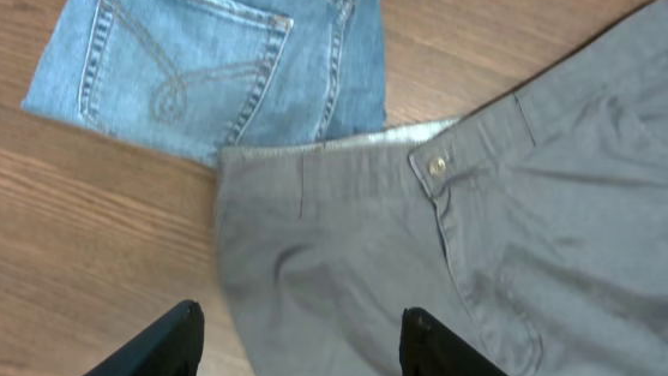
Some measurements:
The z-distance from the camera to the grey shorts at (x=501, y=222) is 0.339 m.
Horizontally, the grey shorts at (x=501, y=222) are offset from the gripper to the right.
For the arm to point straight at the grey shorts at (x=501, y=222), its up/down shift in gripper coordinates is 0.108 m down.
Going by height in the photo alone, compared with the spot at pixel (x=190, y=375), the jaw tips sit higher.
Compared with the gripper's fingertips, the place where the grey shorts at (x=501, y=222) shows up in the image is higher.
